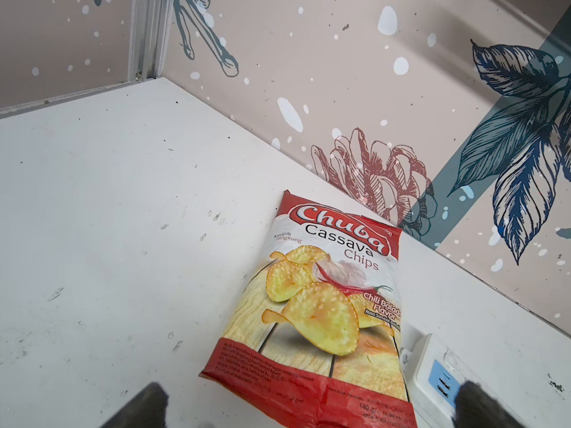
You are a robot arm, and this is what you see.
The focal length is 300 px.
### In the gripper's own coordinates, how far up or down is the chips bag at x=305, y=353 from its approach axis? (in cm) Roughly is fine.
12 centimetres down

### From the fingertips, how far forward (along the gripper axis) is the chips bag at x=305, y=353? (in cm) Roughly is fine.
about 12 centimetres

